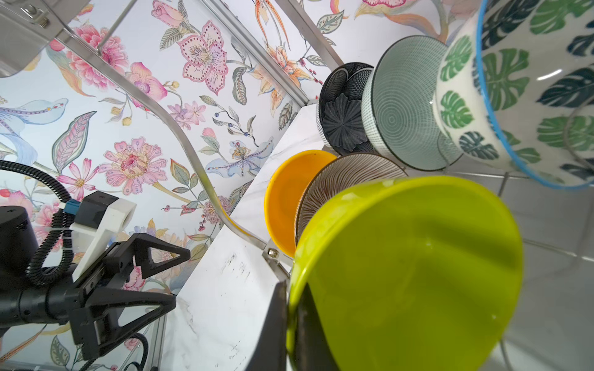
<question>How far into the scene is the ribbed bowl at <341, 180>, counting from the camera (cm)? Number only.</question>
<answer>16.4</answer>
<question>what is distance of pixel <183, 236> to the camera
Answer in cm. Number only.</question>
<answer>65.8</answer>
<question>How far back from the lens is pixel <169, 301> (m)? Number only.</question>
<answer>0.265</answer>
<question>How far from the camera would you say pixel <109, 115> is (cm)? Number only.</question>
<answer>53.3</answer>
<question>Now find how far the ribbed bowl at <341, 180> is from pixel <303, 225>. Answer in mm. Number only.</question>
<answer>46</answer>
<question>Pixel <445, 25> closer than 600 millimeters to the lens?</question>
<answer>Yep.</answer>
